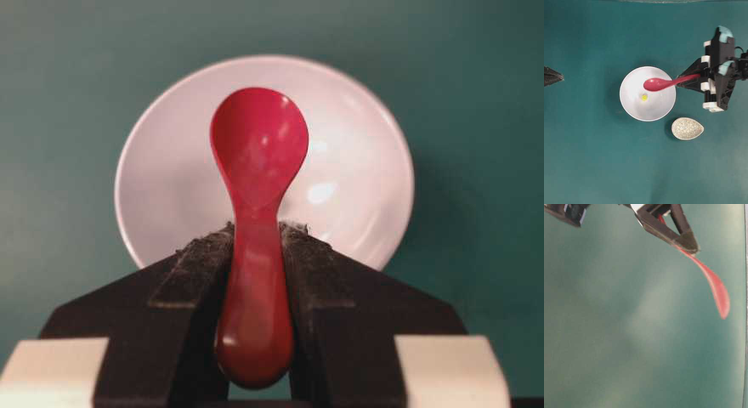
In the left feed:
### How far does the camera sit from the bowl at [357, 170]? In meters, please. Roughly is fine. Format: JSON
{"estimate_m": 0.32}

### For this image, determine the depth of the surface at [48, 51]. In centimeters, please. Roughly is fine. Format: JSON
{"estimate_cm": 41}

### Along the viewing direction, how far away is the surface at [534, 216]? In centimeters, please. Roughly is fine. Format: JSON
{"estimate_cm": 34}

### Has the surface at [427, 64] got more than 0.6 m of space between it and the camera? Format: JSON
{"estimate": false}

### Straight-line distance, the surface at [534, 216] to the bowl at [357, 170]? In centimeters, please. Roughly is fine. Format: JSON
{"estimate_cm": 12}

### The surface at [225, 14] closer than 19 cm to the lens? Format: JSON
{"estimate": false}

